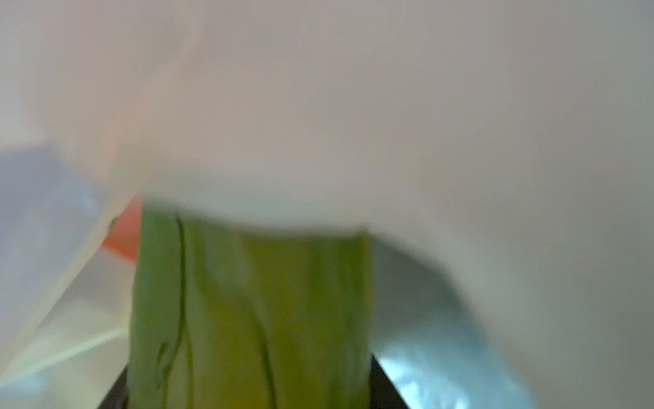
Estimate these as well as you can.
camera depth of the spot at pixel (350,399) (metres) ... 0.073
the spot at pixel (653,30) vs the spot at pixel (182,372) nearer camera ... spot at pixel (182,372)
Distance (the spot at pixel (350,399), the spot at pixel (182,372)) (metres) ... 0.027
